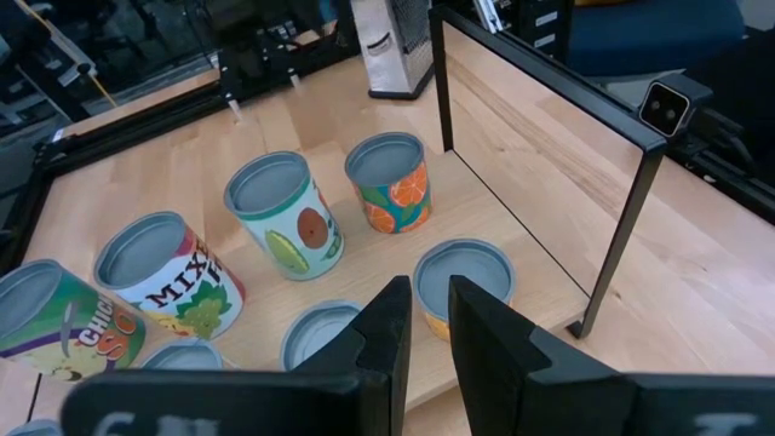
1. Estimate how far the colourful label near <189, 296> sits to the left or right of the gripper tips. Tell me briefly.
Maybe 0.149 m to the left.
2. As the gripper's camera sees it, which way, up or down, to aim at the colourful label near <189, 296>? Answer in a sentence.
I'd say down.
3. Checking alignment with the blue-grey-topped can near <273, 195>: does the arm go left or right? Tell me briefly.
Left.
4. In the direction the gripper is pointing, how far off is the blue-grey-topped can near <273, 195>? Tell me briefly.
Approximately 0.172 m.
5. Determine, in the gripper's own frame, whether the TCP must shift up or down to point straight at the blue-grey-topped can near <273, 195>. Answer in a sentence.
It's down in the gripper's frame.
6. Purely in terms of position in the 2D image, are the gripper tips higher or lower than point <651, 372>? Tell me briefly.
The gripper tips are higher in the 2D image.
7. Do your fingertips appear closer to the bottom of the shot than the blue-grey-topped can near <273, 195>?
Yes.
